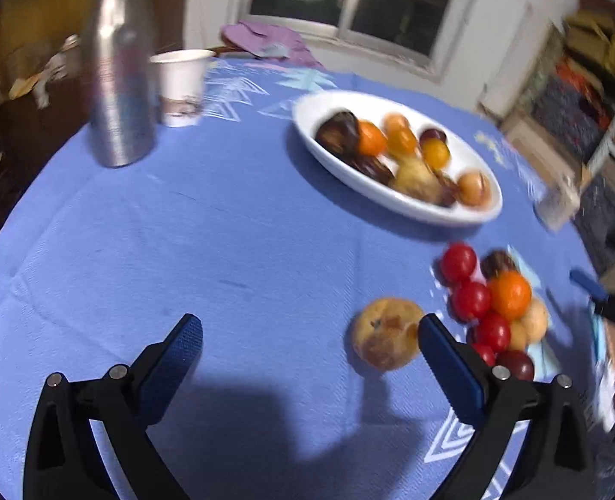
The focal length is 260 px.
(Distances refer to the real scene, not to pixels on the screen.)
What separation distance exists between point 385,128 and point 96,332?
36.6 cm

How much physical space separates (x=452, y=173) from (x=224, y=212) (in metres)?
0.280

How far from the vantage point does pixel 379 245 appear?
0.199 m

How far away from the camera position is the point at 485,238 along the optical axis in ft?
0.789

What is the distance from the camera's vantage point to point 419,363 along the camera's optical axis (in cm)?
14.7

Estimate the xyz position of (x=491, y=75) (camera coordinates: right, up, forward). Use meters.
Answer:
(1.050, 0.982, 0.969)

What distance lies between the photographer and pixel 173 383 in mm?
78

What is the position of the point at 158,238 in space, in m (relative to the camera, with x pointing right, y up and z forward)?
(-0.104, 0.007, 0.162)

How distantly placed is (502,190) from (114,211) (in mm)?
500

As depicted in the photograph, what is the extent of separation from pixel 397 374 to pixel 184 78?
0.317 m

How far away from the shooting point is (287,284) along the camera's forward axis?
0.537 feet

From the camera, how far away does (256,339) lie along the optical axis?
0.139 m

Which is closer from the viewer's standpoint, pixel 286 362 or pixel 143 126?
pixel 286 362

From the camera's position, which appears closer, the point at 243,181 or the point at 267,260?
the point at 267,260

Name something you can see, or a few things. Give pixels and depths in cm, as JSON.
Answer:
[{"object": "speckled tan fruit", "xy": [387, 333], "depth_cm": 12.0}, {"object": "steel bottle", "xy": [118, 68], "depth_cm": 12.9}, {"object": "white oval dish", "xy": [403, 205], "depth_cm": 18.6}, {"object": "paper cup", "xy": [182, 88], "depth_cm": 21.6}]

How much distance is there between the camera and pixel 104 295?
12.7 centimetres

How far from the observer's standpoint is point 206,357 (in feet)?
0.413

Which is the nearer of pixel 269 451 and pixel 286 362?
pixel 269 451
